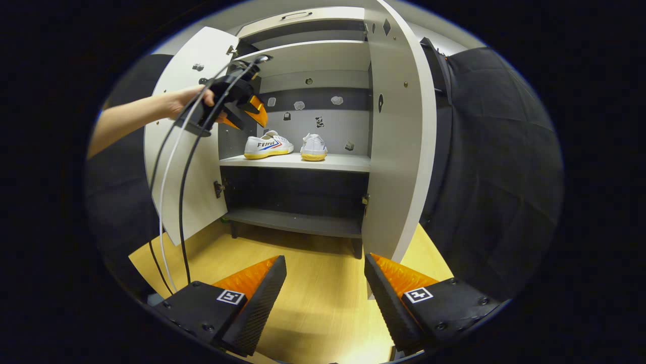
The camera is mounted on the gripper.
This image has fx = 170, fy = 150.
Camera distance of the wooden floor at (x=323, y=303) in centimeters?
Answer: 29.9cm.
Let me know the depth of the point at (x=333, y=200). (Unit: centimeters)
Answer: 63.8cm.
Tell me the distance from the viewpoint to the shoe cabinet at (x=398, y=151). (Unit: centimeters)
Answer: 16.7cm.
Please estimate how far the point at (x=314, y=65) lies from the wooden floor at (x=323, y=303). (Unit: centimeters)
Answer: 92.2cm.
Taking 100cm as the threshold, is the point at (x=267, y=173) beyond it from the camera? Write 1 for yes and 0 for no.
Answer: 0
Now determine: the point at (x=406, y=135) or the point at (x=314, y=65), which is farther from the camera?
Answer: The point at (x=314, y=65).
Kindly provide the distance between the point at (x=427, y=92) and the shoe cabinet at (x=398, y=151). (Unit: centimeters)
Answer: 8.7cm.
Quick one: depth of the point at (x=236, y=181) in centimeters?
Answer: 55.6cm.
